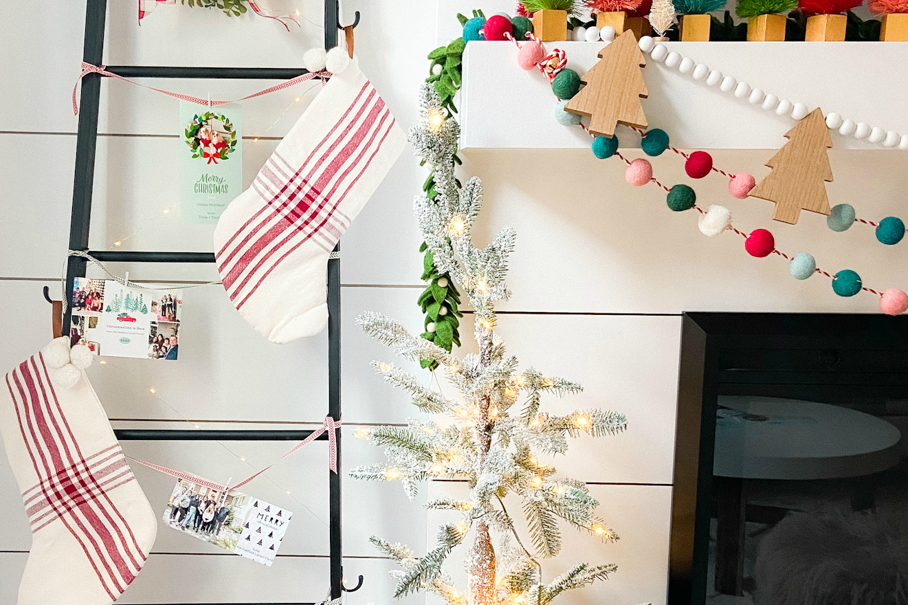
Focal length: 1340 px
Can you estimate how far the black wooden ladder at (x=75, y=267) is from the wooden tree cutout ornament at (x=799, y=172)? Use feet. 3.8 ft
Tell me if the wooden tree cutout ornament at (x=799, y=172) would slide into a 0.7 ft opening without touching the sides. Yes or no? Yes
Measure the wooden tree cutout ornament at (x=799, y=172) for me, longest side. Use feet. 0.5 ft
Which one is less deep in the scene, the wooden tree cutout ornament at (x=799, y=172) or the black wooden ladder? The wooden tree cutout ornament
